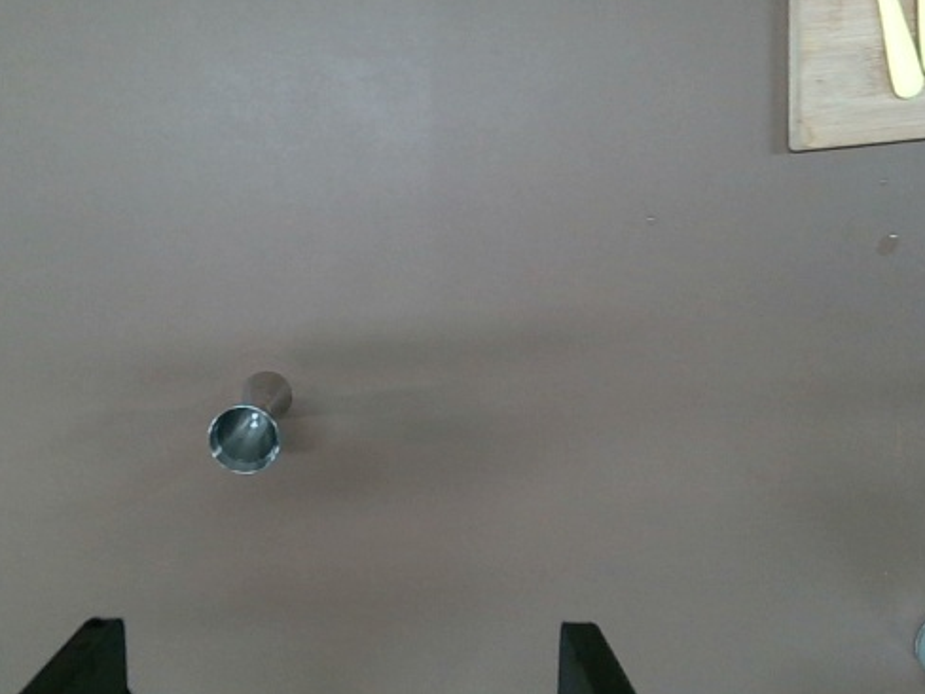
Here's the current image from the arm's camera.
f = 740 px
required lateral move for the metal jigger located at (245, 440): left
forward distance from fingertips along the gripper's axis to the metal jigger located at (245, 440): 340 mm
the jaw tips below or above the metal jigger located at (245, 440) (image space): below
